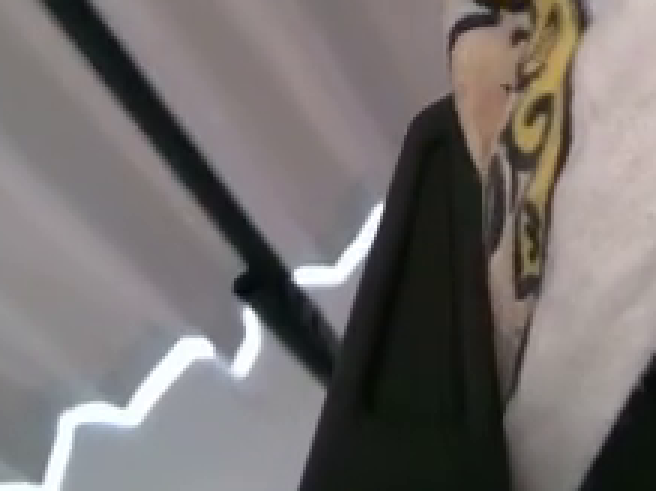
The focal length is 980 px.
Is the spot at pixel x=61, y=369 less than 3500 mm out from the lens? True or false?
true
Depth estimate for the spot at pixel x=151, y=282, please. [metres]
Depth: 1.503 m.
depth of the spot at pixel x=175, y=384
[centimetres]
About 156.8 cm from the camera.
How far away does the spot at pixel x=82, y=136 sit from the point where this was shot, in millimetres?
1338 mm or so.
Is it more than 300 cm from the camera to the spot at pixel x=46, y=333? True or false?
false
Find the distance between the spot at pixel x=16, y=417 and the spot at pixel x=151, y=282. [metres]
Best guess: 0.294 m.
